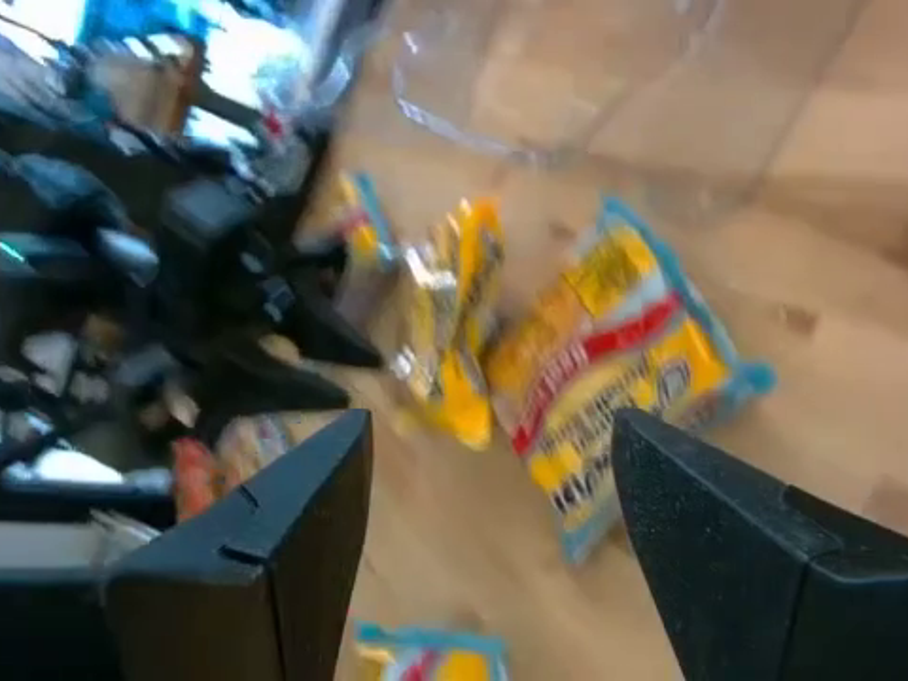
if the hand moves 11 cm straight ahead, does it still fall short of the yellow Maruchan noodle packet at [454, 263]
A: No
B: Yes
B

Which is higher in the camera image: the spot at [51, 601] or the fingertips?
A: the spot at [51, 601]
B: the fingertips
B

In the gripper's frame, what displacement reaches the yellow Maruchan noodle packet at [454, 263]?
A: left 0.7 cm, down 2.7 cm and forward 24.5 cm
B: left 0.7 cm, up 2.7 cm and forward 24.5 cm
A

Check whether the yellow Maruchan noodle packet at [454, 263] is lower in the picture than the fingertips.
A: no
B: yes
A

